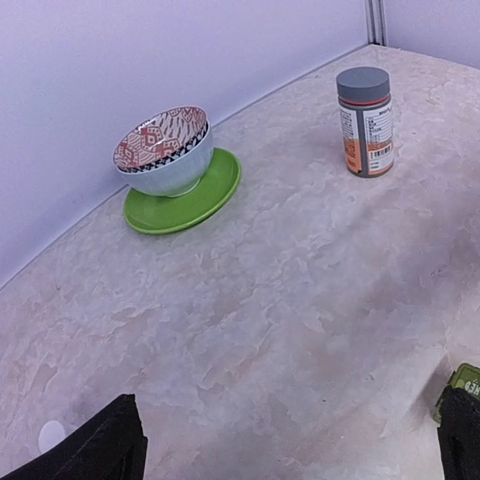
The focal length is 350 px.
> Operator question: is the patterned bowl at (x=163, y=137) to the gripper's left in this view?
yes
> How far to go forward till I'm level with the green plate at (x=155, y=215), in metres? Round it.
0.30 m
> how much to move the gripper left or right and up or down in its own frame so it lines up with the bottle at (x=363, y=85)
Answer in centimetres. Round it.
right by 7 cm; up by 8 cm
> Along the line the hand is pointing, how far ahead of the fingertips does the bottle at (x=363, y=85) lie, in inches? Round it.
10 in
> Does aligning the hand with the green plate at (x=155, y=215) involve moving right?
no
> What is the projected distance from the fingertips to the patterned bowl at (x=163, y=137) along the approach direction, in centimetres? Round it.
38 cm
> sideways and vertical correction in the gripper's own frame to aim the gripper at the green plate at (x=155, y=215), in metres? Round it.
left by 0.15 m; down by 0.06 m
